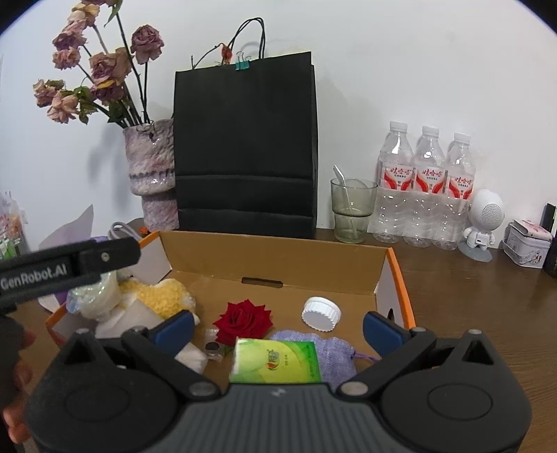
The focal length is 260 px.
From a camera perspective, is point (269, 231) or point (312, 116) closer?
point (312, 116)

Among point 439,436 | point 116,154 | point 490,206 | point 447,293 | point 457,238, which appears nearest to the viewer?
point 439,436

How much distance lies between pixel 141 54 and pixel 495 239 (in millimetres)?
798

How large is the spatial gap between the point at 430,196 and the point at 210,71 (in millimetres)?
443

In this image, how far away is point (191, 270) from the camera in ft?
1.251

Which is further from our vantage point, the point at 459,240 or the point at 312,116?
the point at 459,240

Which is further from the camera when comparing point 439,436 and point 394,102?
point 394,102

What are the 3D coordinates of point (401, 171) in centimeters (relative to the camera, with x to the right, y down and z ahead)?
(21.0, -13.7, 39.9)

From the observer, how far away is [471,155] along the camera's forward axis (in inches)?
14.00

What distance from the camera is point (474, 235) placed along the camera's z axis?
1.342 feet

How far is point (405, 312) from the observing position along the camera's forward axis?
7.71 inches

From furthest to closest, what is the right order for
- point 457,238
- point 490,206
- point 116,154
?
1. point 116,154
2. point 457,238
3. point 490,206

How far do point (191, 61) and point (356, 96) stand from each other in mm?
358

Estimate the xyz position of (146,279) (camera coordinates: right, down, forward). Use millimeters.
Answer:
(-191, 40, 333)

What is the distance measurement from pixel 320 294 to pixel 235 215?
21.2cm

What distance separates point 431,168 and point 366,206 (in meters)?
0.141

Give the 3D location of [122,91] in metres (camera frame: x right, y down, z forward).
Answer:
(-0.284, -0.286, 0.334)

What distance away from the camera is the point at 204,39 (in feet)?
1.307

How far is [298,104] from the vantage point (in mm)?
338

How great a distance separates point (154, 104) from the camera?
1.619 feet

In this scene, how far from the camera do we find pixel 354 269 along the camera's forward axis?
0.316 m

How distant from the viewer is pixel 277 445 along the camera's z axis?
1.53 inches

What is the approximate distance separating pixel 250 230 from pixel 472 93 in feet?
1.709
